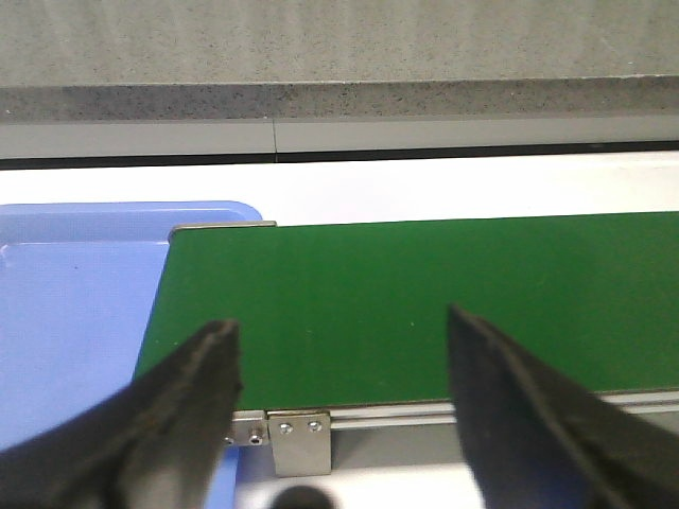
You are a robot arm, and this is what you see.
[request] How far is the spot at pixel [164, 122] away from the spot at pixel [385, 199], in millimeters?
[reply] About 242 millimeters, straight-line.
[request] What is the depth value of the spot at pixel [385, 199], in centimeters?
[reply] Looks like 52.3 centimeters.
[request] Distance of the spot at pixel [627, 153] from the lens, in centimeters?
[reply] Around 58.4 centimeters.
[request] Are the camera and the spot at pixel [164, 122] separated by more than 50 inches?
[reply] Nope.
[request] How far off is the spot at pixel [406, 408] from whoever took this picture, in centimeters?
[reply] Roughly 27.8 centimeters.
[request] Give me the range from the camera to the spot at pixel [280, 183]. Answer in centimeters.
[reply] Somewhere near 54.5 centimeters.
